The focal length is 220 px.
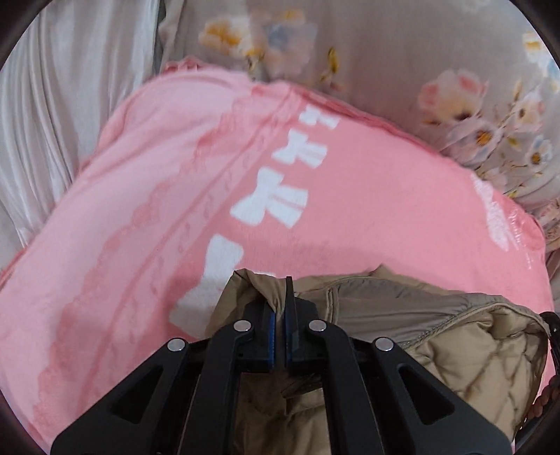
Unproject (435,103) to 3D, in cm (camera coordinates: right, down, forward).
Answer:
(38.2, -30.4, 35.8)

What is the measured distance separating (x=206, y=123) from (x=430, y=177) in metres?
0.50

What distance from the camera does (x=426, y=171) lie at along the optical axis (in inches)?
16.64

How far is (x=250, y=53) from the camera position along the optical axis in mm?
418

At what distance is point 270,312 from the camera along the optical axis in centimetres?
8.9

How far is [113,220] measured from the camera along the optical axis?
236 mm

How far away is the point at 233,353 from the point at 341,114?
22.41 inches

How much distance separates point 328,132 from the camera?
1.436 feet

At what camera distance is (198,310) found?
19.3 centimetres

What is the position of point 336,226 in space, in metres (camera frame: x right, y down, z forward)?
(0.080, -0.001, 0.296)

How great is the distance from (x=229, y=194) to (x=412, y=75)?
18.96 inches

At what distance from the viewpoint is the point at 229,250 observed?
242mm

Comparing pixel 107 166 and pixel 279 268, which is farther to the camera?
pixel 107 166

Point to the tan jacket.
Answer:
(455, 336)

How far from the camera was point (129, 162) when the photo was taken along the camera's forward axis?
0.30 m

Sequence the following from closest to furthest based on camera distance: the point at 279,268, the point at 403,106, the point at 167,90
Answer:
the point at 279,268, the point at 167,90, the point at 403,106

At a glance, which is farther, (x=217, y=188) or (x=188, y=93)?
(x=188, y=93)

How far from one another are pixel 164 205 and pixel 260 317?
0.25 metres
